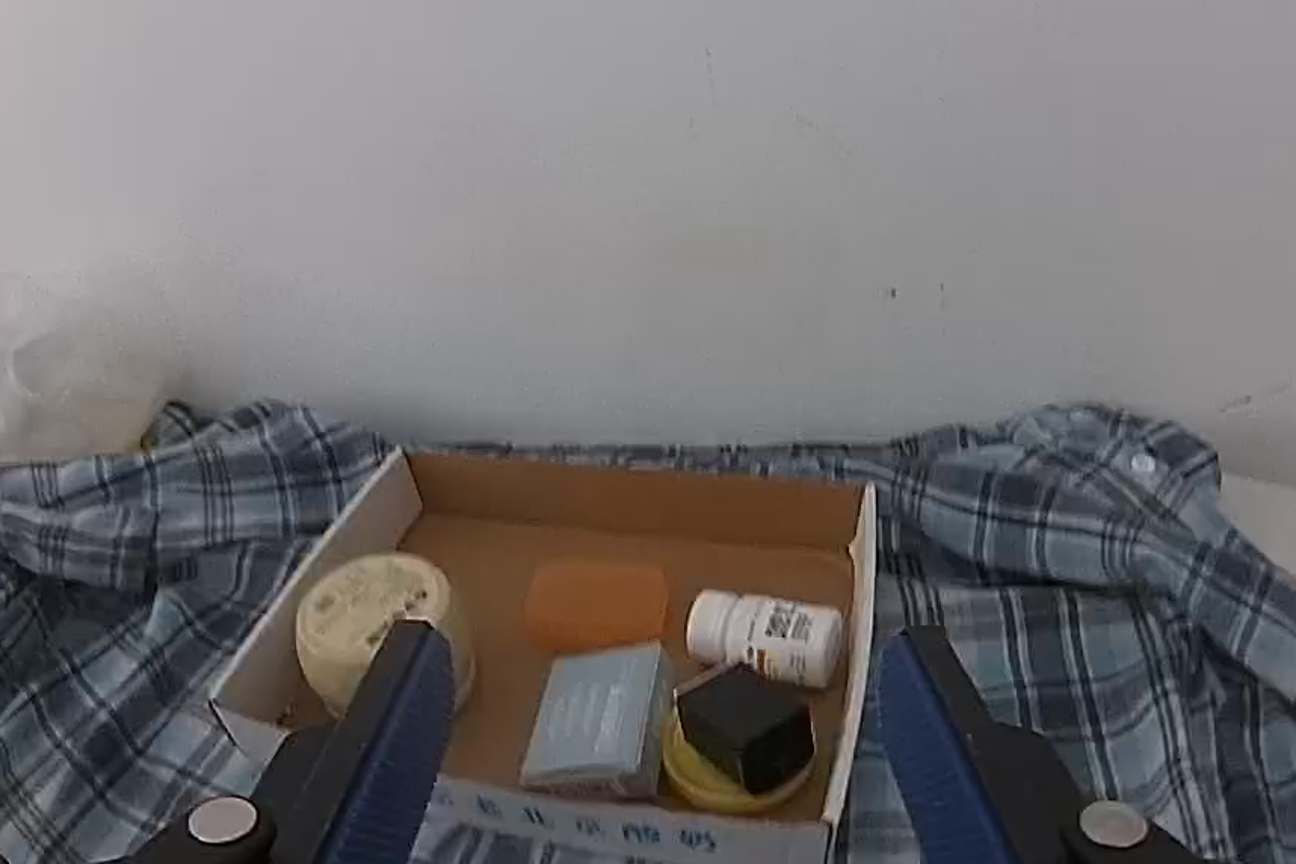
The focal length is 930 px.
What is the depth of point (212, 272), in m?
0.523
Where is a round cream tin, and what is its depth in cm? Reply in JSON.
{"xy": [360, 610], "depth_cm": 35.1}
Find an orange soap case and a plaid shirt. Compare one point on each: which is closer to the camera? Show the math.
Orange soap case: pixel (597, 598), depth ≈ 39.4 cm
Plaid shirt: pixel (1266, 678), depth ≈ 29.3 cm
Compare the depths: 29.3 < 39.4
Answer: plaid shirt
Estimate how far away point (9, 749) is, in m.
0.332
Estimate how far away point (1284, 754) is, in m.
0.282
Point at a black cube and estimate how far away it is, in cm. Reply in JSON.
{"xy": [745, 731], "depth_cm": 29.6}
